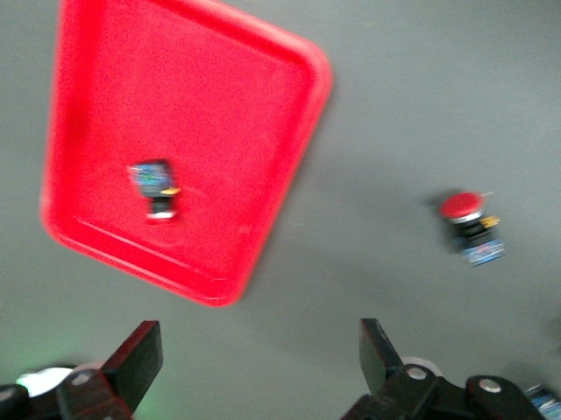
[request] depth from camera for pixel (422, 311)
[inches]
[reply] around 17.2 in
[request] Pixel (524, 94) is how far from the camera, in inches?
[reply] around 12.8 in
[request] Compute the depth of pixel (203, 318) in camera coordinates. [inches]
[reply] around 19.3 in
